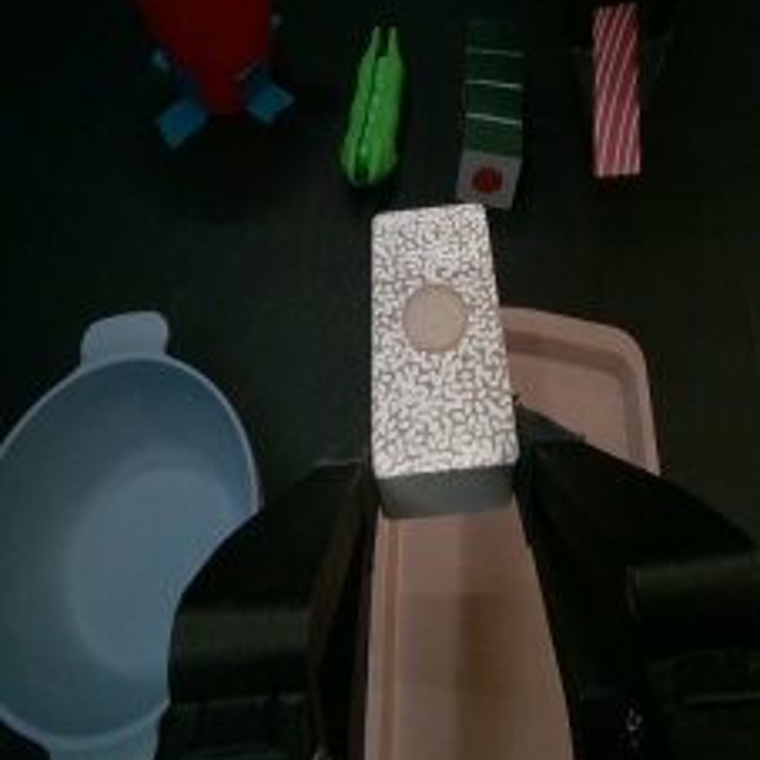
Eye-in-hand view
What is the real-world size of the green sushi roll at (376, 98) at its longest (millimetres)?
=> 100
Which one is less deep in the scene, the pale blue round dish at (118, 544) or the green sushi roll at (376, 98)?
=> pale blue round dish
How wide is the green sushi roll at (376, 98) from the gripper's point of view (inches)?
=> 1.2
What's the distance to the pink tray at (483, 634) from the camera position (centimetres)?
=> 26.5
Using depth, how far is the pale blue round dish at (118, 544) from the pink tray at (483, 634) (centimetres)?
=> 18.8
